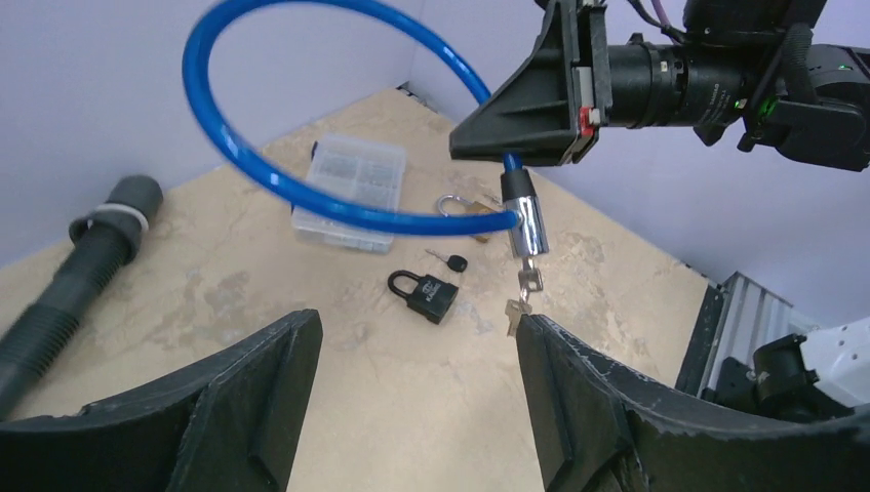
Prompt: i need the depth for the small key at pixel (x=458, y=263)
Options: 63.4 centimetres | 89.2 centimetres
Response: 63.4 centimetres

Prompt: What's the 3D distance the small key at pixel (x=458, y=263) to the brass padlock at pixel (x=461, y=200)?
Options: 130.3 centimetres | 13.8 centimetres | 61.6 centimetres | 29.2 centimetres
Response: 13.8 centimetres

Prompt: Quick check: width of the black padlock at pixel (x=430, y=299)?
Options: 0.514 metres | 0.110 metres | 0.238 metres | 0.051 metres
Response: 0.051 metres

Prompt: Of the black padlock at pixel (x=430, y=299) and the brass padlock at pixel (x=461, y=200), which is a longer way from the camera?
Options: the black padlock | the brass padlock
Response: the brass padlock

